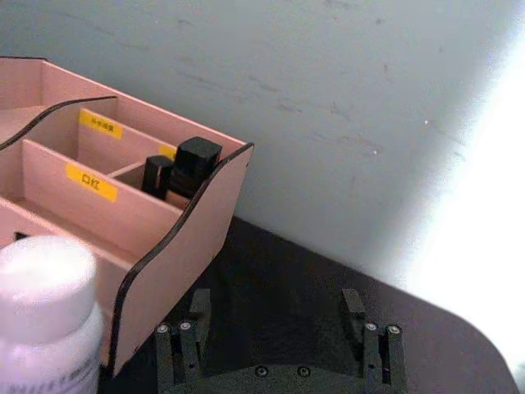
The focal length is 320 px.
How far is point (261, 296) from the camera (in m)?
0.340
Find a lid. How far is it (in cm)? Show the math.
Position in the image: (47, 271)
Endpoints: (47, 235), (47, 341)
Span in pixels = 341 − 235 = 106 px
Real span ≈ 4.0 cm
Depth = focal length × real span / span in pixels = 320 × 4.0 / 106 = 12.1 cm
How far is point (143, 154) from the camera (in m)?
0.309
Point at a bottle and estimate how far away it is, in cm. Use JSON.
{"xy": [50, 311], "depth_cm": 11.3}
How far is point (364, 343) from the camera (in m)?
0.129
